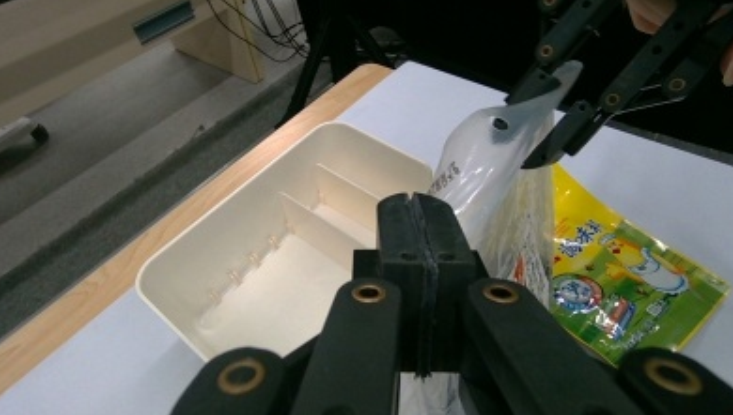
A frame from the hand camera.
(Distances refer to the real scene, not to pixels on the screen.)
<question>distance between the point at column 606, row 288 and the point at column 600, row 145?</question>
<answer>214 mm</answer>
<question>70 mm — is the point at column 410, row 207 closer than that to the camera? True or false?</question>
<answer>False</answer>
<question>What's the additional depth of the point at column 600, row 145 compared with the point at column 177, row 271?</question>
<answer>149 mm</answer>
<question>At what distance from the camera does the point at column 606, row 288 appear?</question>
<answer>341 mm</answer>
<question>Which of the point at column 307, row 329 or the point at column 358, row 314 is the shorter distance from the camera?</question>
<answer>The point at column 358, row 314</answer>
<question>What is the distance between the camera and the point at column 218, row 312?</question>
<answer>373 mm</answer>
